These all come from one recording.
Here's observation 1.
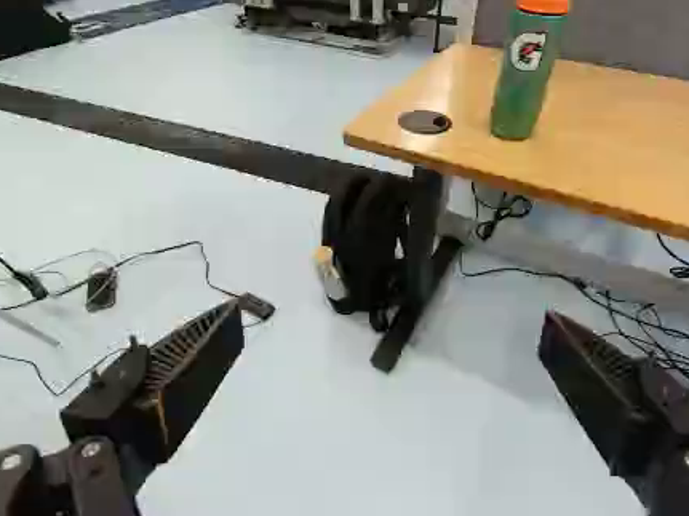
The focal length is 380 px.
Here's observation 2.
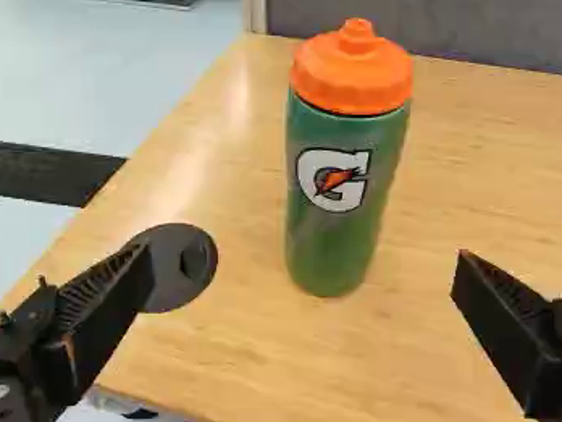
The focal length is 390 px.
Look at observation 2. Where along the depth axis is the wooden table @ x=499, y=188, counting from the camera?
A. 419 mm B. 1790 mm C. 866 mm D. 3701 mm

A.

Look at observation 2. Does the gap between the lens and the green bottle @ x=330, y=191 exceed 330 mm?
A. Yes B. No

B.

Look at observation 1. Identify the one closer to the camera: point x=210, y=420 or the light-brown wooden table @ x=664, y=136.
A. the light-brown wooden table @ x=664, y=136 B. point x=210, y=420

A.

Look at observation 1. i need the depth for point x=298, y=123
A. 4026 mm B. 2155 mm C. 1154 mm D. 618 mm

B.

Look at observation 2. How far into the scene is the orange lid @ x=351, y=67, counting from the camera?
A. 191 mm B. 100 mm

A.

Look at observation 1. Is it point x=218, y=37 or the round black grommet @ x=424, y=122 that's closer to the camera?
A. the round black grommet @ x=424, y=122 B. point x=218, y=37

A.

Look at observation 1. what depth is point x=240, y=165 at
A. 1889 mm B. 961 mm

A.

